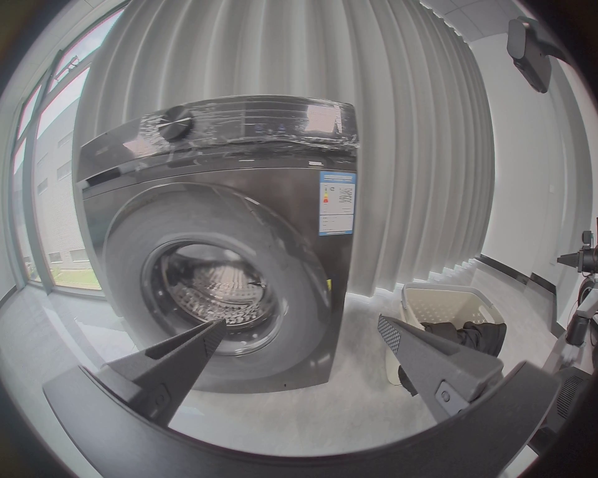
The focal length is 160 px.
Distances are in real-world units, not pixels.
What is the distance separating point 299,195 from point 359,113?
0.717 m

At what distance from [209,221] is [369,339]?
2.786 feet

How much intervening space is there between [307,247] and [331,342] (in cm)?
31.5

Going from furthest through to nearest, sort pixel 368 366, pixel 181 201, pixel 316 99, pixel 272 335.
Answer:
pixel 368 366 → pixel 272 335 → pixel 316 99 → pixel 181 201

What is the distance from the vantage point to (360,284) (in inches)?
38.34

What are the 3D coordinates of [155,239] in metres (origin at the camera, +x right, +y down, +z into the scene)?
(-0.237, 0.001, 0.213)

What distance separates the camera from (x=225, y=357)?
1.054 ft

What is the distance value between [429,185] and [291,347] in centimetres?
113.6

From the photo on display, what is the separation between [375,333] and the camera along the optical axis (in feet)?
2.335

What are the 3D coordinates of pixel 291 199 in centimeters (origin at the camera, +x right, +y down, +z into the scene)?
(-1.2, -6.3, 25.5)

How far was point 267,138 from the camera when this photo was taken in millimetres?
211

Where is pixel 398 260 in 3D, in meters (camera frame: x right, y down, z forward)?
(0.631, 0.140, 0.925)

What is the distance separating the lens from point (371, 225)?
0.844 meters

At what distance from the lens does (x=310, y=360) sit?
0.399 metres

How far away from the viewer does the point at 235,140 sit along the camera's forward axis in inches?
8.02

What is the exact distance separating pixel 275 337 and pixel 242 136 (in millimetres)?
380

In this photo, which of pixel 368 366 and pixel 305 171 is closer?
pixel 305 171

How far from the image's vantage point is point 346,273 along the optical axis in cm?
32.2

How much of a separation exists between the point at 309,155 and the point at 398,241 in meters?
0.900

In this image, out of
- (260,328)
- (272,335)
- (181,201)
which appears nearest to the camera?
(181,201)

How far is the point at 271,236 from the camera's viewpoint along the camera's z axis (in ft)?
0.760

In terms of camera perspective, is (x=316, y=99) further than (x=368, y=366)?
No
